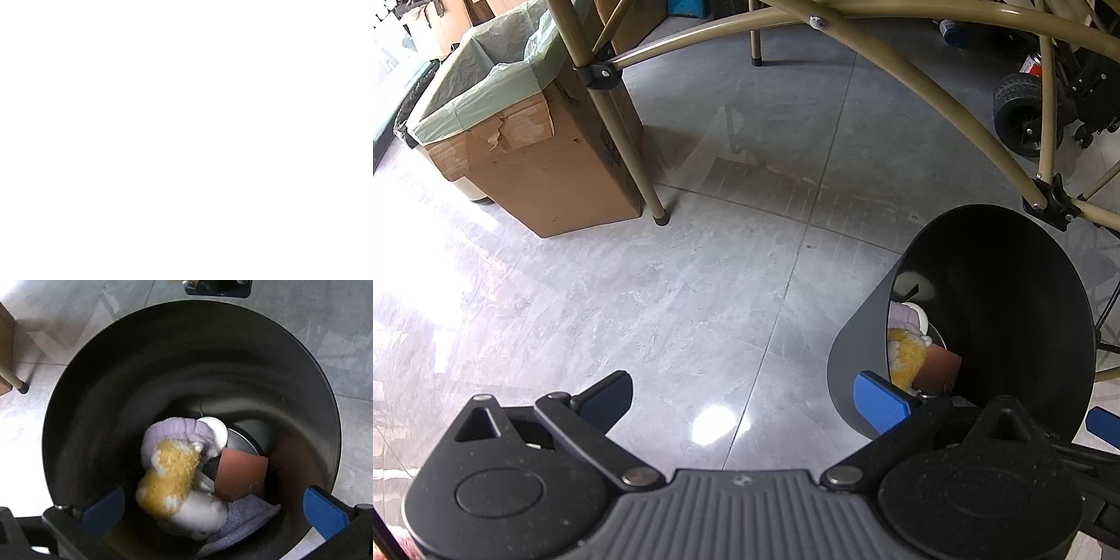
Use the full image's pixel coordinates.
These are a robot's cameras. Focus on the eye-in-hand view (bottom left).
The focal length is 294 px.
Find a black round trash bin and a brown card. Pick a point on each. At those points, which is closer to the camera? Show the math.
Black round trash bin: at (293, 378), depth: about 25.0 cm
Brown card: at (242, 470), depth: about 42.3 cm
Comparison: 25.0 < 42.3
Closer: black round trash bin
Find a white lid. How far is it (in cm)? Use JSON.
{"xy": [214, 428], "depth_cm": 43.5}
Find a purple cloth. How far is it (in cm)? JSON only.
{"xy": [174, 431], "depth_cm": 38.1}
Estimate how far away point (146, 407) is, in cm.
35.5
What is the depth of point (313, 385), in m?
0.222
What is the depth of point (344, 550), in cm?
6.5
